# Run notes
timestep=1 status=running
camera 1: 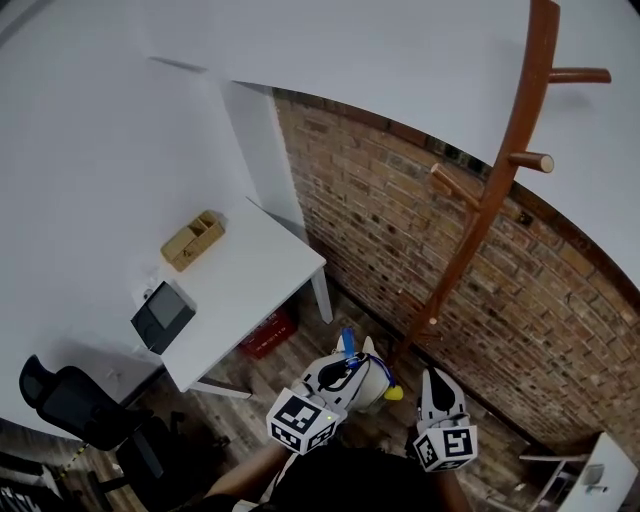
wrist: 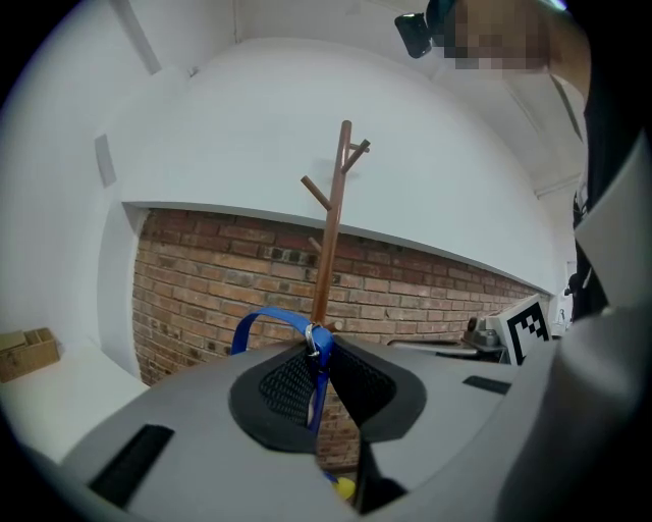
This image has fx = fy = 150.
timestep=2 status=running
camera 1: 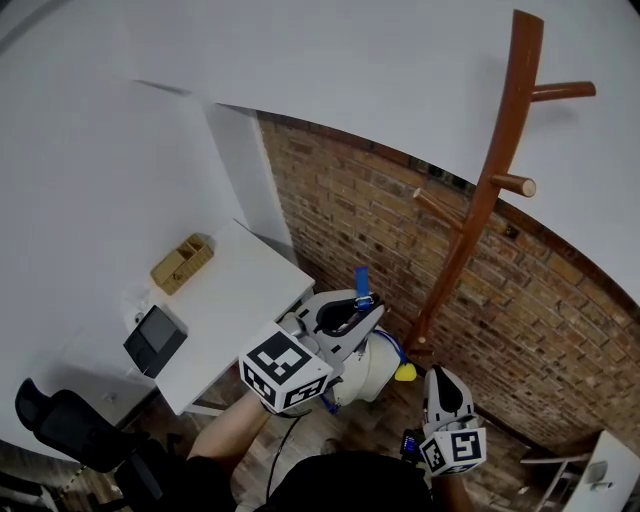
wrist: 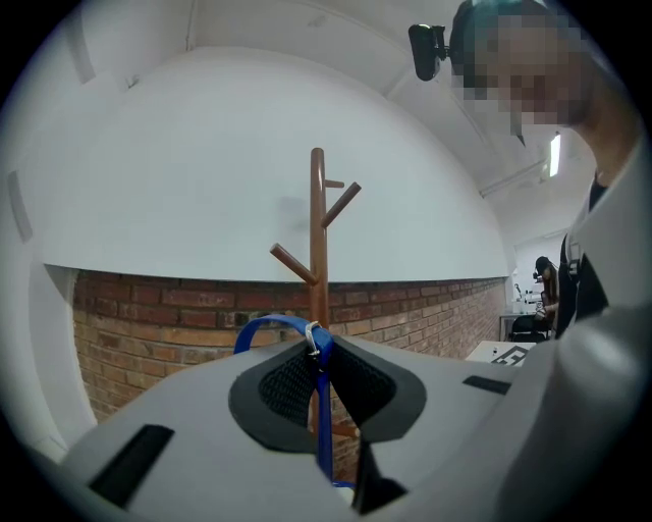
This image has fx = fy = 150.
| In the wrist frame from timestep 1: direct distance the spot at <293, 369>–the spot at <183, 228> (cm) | 74 |
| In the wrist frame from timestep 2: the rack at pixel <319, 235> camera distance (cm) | 27 |
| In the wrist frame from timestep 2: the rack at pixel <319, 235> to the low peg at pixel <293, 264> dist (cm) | 8 |
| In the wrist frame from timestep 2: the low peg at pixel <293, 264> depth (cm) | 22 |
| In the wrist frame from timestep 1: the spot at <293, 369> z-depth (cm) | 8 |
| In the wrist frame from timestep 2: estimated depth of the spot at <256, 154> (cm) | 36 |
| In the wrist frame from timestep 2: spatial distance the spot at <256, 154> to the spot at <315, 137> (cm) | 24 |
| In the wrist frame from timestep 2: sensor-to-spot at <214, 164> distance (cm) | 31 |
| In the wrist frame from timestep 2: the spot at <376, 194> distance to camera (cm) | 53 |
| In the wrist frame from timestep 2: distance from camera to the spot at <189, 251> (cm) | 27 |
